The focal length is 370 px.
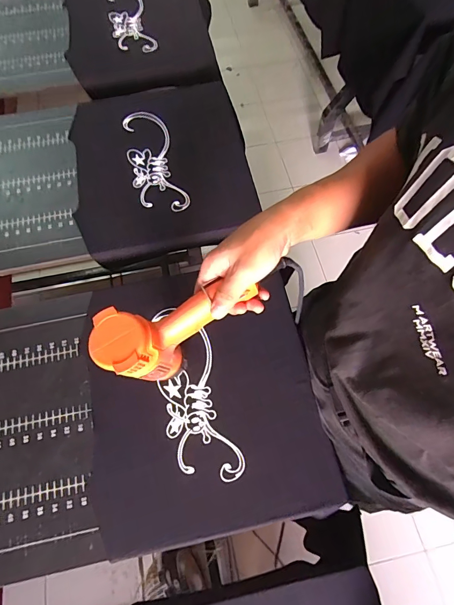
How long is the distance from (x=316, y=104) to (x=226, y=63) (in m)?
0.680

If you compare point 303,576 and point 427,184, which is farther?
point 303,576

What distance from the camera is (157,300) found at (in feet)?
2.083

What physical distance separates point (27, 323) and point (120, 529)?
1.173 ft

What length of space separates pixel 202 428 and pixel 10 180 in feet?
2.080

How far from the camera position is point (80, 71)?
2.919ft

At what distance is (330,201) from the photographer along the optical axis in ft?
1.313

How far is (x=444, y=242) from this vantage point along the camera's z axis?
0.265 meters

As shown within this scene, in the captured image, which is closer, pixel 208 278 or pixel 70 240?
pixel 208 278

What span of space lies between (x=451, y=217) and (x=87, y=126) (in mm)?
789

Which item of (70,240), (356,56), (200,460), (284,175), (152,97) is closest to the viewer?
(200,460)

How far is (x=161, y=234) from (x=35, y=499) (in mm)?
464

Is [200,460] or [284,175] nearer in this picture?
[200,460]

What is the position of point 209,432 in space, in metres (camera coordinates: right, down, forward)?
(-0.026, 0.193, 0.545)

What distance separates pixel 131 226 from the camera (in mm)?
697

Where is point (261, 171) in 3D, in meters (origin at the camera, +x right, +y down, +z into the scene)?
(0.177, -0.678, 1.900)

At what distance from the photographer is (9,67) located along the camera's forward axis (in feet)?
2.964

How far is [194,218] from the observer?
70.4cm

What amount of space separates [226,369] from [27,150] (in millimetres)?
643

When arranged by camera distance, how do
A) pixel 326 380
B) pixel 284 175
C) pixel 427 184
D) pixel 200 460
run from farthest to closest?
pixel 284 175, pixel 200 460, pixel 326 380, pixel 427 184

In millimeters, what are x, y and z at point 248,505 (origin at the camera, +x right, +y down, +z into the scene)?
(30, 278, 501)

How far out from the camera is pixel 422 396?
30.5cm

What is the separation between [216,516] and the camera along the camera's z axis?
1.633 ft
